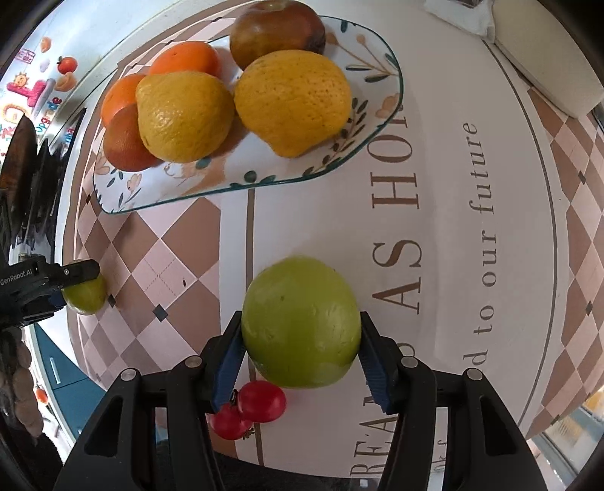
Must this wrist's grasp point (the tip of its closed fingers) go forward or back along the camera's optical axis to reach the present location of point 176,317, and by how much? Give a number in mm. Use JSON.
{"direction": "forward", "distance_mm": 27}

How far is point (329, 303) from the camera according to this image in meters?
0.087

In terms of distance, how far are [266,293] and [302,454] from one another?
14.3 centimetres

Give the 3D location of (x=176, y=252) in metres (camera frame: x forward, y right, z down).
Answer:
(0.157, -0.093, -0.003)

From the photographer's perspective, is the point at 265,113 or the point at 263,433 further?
the point at 263,433

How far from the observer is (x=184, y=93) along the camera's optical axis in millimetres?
86

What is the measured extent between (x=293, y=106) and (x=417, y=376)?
113 mm

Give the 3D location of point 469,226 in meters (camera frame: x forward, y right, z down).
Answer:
(0.112, 0.102, -0.018)

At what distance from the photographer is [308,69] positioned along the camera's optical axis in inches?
3.04

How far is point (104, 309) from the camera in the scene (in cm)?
18.4

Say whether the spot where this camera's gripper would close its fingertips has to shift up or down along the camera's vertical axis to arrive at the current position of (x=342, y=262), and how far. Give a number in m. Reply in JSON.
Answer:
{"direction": "up", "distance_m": 0.033}

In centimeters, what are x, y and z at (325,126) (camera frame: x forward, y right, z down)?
(9.3, 1.1, -5.8)

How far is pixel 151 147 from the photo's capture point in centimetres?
10.4

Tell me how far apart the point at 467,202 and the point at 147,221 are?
23.9 cm

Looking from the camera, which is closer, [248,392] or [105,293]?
[248,392]

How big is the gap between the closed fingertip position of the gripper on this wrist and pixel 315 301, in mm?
48

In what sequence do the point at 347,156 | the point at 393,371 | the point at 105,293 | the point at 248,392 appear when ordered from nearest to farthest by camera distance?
1. the point at 393,371
2. the point at 347,156
3. the point at 248,392
4. the point at 105,293

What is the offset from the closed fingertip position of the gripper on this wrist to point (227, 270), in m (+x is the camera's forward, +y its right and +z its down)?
(0.017, -0.049, -0.027)

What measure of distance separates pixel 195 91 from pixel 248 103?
0.111 feet

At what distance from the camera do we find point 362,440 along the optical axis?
121mm

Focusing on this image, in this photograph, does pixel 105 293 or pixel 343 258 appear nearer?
pixel 343 258

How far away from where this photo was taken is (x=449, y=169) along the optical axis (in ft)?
0.378

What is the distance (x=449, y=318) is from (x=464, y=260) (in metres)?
0.035

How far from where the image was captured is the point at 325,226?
5.21 inches

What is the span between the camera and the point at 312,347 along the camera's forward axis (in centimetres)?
8.2

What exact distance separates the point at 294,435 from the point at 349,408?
0.160 ft

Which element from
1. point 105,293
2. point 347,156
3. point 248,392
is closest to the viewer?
point 347,156
